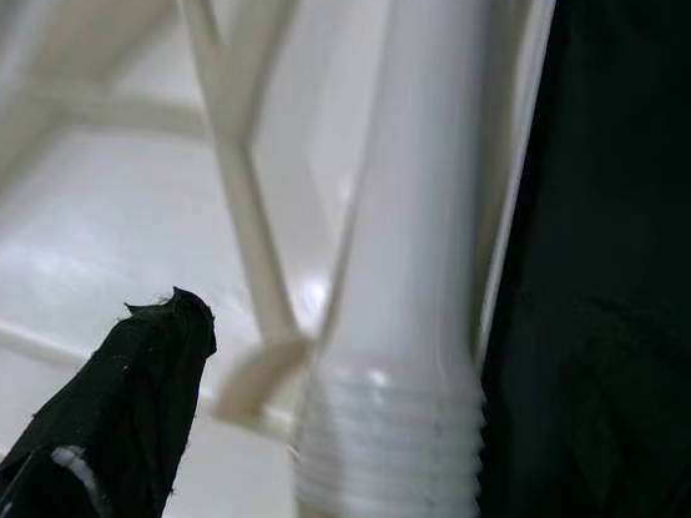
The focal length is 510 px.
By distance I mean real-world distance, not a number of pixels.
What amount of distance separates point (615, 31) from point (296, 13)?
5.13 inches

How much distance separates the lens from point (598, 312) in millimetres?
91

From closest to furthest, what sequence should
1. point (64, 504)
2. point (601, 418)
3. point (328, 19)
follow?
point (64, 504) < point (601, 418) < point (328, 19)

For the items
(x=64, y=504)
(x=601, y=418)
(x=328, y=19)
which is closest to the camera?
(x=64, y=504)

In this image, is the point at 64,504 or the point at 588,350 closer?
the point at 64,504

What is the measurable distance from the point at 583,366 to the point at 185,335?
0.225ft

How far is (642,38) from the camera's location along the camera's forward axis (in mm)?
194

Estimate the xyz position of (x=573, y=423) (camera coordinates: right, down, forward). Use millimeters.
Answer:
(39, 28, 87)

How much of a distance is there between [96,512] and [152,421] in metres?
0.014

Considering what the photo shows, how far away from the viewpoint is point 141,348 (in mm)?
74

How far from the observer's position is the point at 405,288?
12.8 cm

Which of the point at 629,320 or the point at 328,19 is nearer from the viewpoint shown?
the point at 629,320

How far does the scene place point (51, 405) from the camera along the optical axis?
0.218 ft

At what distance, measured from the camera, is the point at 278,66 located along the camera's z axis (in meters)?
0.219

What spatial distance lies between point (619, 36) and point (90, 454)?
22.2 centimetres

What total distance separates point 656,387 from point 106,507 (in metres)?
0.077

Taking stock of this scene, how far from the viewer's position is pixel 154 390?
7.3 cm

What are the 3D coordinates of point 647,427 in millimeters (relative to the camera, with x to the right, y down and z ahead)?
(42, 24, 71)

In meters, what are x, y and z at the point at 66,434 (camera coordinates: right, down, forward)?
(-0.034, 0.021, 0.060)

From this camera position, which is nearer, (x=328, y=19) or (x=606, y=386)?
(x=606, y=386)

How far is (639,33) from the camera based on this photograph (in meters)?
0.194

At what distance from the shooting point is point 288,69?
218 mm
